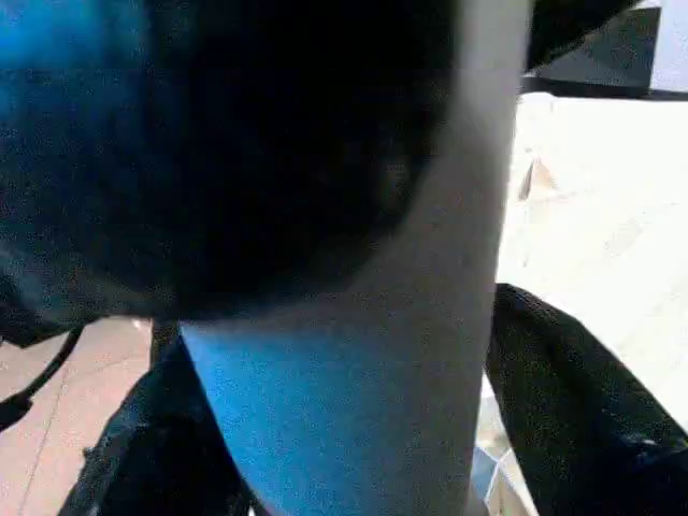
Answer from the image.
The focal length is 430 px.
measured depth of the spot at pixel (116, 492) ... 2.0 inches
